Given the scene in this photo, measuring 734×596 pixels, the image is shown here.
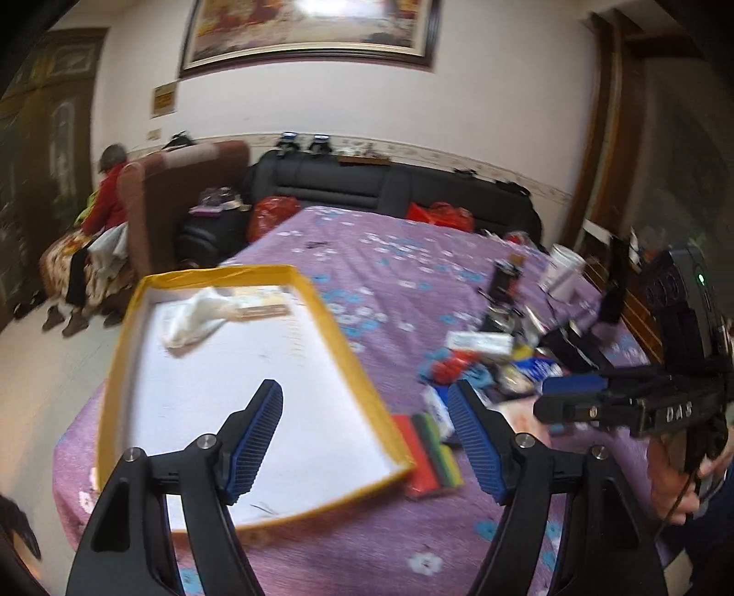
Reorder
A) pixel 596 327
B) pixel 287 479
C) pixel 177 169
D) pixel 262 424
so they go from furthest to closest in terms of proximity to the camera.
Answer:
pixel 177 169 > pixel 596 327 > pixel 287 479 > pixel 262 424

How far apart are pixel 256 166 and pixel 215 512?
188.4cm

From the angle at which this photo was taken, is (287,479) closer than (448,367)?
Yes

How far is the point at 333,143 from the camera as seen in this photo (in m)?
1.63

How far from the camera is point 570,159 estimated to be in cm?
143.2

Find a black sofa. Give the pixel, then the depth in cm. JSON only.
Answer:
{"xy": [390, 193], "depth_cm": 151.1}

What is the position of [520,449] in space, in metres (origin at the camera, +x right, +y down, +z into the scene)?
(0.047, 0.043, 0.069)

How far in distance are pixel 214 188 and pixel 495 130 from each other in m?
1.82

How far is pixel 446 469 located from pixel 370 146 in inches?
66.12

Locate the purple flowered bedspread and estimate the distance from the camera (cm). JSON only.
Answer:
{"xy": [390, 274], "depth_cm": 51.3}

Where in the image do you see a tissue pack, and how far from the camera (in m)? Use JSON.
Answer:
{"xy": [261, 302], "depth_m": 0.344}

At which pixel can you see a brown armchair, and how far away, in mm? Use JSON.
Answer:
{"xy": [183, 193], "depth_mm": 1136}

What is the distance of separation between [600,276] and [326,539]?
5.364ft

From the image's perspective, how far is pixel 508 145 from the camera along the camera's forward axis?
1.49 m

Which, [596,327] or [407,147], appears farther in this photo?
[407,147]

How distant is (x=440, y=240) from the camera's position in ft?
2.33

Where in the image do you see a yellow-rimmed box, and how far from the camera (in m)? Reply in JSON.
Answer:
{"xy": [353, 361], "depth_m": 0.261}

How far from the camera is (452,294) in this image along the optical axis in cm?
47.6

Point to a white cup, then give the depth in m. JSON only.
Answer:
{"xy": [564, 271], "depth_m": 0.505}

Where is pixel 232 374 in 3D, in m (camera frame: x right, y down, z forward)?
(-0.137, 0.068, 0.261)

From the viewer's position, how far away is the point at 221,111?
4.934 feet

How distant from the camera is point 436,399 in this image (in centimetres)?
23.8

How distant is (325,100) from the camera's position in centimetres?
146.9
